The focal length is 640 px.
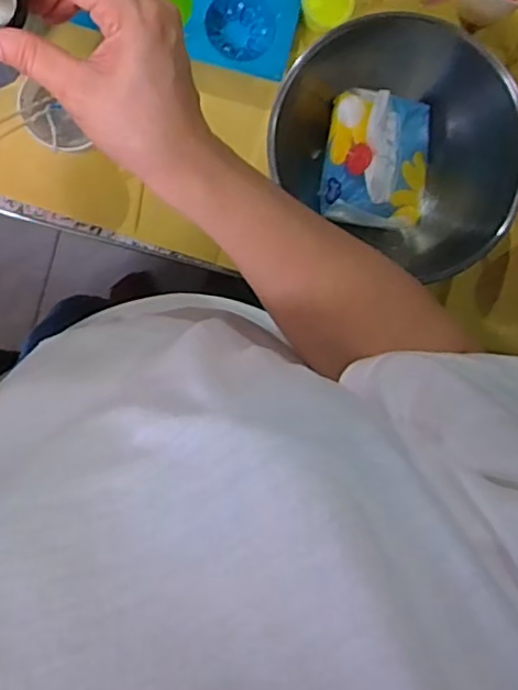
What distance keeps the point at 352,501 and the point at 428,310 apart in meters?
0.171

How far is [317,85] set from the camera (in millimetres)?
582

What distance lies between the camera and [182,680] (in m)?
0.203

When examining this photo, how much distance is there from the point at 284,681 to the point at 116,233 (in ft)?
1.578

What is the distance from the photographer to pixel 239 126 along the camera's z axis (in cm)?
63.6

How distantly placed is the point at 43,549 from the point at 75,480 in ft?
0.094

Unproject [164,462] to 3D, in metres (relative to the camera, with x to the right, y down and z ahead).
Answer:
(-0.037, 0.043, 0.256)

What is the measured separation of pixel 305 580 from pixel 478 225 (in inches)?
18.16

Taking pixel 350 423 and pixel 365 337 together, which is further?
pixel 365 337

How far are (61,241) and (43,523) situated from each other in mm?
1091

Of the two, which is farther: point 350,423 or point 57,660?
point 350,423

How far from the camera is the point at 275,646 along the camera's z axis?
20.5 cm

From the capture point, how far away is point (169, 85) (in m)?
0.292

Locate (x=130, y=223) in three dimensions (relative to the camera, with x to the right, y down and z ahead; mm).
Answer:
(-124, -119, 605)

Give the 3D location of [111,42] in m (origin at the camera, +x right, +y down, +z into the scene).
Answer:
(-0.069, -0.142, 0.280)

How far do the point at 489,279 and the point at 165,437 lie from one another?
499 mm

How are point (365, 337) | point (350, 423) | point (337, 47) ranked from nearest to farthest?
point (350, 423) → point (365, 337) → point (337, 47)

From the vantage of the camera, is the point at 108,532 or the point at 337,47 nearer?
the point at 108,532

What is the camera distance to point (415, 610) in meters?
0.206

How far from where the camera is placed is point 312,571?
21.4 cm

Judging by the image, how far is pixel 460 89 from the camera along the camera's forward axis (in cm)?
57.8

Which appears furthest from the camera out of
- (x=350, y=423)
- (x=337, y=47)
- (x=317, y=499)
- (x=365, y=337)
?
(x=337, y=47)

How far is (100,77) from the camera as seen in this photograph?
0.950 feet
